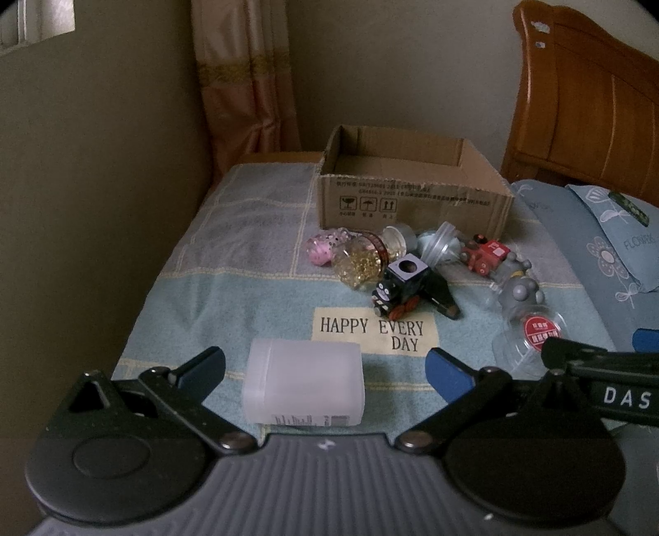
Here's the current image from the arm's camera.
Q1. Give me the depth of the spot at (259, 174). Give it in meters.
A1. 0.503 m

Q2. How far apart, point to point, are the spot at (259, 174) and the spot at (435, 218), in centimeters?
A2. 30.9 cm

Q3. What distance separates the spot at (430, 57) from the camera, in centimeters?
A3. 73.6 cm

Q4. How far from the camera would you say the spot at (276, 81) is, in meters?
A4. 0.665 m

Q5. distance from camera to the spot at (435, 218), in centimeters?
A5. 35.4 cm

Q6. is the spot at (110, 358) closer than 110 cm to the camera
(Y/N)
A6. Y

